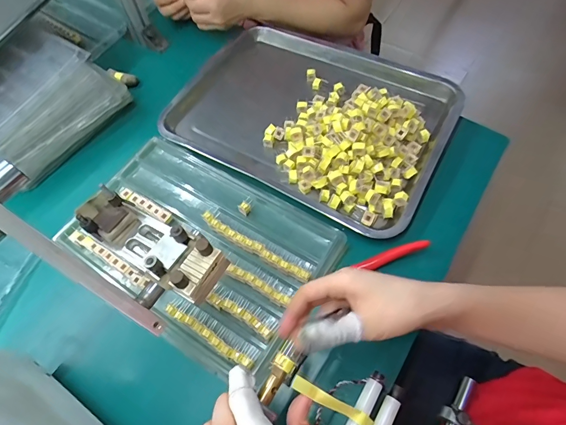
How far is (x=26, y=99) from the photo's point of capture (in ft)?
1.55

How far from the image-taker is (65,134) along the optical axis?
0.50m

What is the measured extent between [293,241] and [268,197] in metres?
0.07

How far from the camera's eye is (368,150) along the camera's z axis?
45.9cm

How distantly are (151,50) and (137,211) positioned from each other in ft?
1.46

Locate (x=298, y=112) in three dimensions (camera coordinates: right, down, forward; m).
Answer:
(0.023, -0.152, 0.542)

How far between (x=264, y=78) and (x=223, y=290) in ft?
1.14

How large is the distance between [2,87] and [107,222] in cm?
35.8

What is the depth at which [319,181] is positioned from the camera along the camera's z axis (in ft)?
1.51

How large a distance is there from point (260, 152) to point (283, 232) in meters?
0.13

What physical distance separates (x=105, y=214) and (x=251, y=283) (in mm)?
180

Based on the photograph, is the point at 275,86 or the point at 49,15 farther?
the point at 49,15

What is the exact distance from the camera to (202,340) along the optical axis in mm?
387

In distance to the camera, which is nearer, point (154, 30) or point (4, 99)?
point (4, 99)

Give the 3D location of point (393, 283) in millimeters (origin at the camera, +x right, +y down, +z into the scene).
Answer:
(94, 60, 305)

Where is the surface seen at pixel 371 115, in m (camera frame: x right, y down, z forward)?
(0.120, -0.131, 0.484)

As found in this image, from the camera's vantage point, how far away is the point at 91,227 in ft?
0.95

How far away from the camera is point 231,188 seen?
1.593 feet

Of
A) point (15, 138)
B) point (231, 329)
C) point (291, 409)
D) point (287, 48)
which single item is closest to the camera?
point (291, 409)

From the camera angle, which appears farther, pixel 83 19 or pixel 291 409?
pixel 83 19

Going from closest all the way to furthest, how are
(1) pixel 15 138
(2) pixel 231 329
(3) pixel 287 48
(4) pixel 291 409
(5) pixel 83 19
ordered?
1. (4) pixel 291 409
2. (2) pixel 231 329
3. (1) pixel 15 138
4. (3) pixel 287 48
5. (5) pixel 83 19

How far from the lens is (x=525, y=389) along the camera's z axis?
423 mm

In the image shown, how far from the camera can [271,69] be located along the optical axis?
23.33 inches
